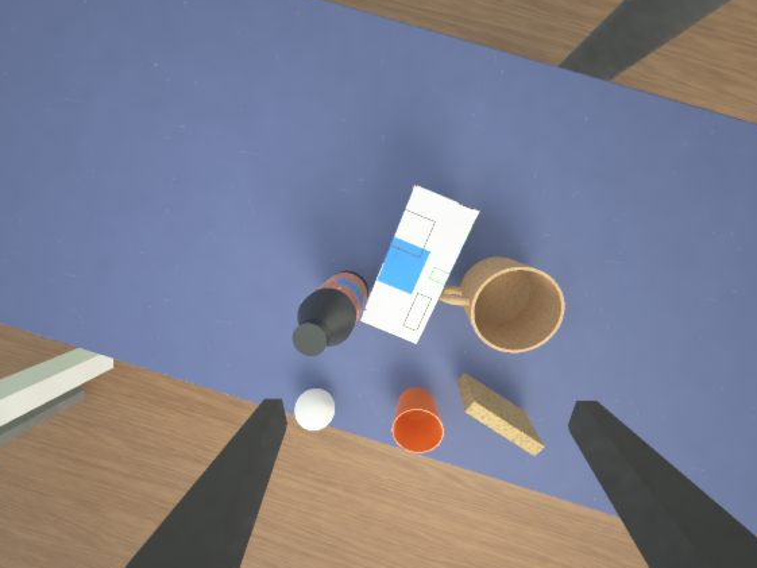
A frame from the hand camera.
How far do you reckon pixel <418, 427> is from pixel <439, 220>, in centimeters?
30.9
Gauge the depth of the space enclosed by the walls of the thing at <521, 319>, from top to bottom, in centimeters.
8.2
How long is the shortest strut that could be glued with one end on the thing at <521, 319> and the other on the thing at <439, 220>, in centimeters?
0.6
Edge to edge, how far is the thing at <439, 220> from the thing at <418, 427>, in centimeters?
11.0
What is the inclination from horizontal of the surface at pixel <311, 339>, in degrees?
0
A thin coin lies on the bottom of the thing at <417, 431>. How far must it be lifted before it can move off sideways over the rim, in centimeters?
5.8
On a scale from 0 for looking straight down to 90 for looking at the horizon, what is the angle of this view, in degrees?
14
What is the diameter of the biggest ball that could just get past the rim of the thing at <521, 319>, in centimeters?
8.8
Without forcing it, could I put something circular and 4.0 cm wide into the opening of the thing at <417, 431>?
yes
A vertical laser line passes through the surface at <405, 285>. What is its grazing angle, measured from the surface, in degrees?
90
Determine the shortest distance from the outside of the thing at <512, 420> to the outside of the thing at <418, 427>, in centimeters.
3.6
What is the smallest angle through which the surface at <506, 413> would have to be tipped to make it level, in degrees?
89
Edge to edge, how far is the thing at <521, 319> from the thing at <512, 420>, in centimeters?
7.6
